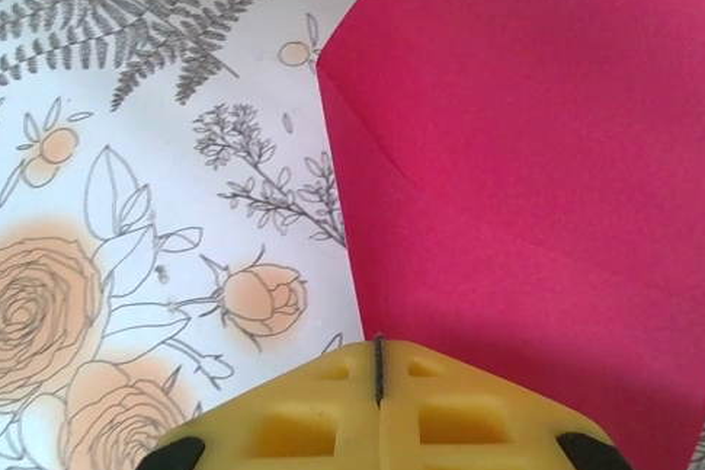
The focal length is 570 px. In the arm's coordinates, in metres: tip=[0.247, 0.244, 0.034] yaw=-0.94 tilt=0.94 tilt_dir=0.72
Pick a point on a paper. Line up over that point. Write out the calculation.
Paper: at (544, 169)
Spot straight below the gripper: (391, 384)
Offset right in the image ≈ 0.036 m
Offset up in the image ≈ 0.042 m
Image right, in the arm's axes = (cos(yaw), sin(yaw)) = (cos(-0.94), sin(-0.94)) = (0.590, -0.808)
Image up, in the arm's axes = (-sin(yaw), cos(yaw)) = (0.808, 0.590)
Move = offset right × image right + offset up × image up = 0.036 × (0.590, -0.808) + 0.042 × (0.808, 0.590) = (0.055, -0.004) m
Target = tip + move = (0.247, 0.244) + (0.055, -0.004) = (0.302, 0.240) m
Distance to move = √(0.055² + (-0.004)²) = 0.055 m
Lined up already (within 0.02 m)? 0.055 ≥ 0.02, so no
